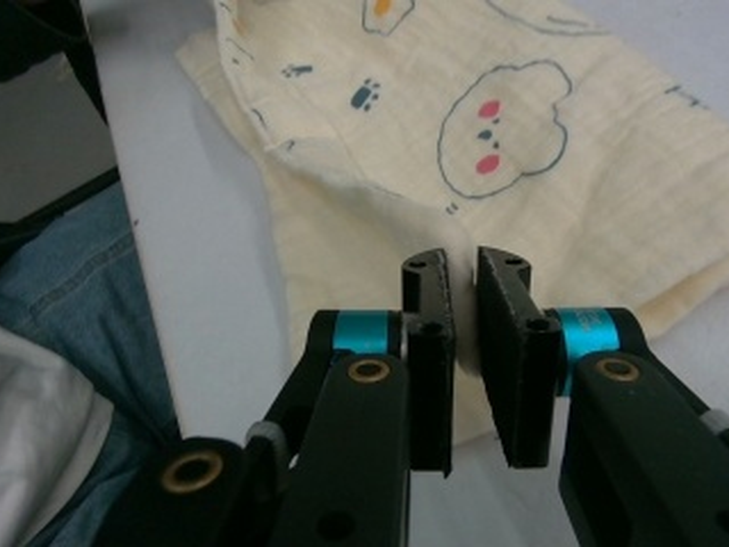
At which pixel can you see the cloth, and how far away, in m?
(518, 147), 0.168 m

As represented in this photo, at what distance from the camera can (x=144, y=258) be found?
21.6 cm

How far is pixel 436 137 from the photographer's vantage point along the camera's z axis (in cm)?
18.7

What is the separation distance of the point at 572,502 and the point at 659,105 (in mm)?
136

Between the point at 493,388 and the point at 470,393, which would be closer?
the point at 493,388

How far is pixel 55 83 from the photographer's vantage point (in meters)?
2.007

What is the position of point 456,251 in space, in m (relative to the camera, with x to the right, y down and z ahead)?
(0.024, -0.006, 0.127)

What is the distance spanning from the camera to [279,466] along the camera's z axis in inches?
2.52

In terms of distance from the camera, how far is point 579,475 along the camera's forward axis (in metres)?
0.066

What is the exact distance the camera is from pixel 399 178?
0.603 feet

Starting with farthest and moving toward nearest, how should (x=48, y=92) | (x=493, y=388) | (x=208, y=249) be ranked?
(x=48, y=92) > (x=208, y=249) > (x=493, y=388)

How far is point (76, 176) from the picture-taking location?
61.47 inches

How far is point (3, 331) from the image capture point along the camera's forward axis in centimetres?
33.5

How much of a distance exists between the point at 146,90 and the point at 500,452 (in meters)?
0.282

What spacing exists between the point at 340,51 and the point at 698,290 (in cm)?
18.7

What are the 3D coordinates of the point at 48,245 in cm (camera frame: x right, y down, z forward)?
(-22.7, -2.1, 37.6)

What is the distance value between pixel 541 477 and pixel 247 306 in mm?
112

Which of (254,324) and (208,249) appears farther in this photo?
(208,249)
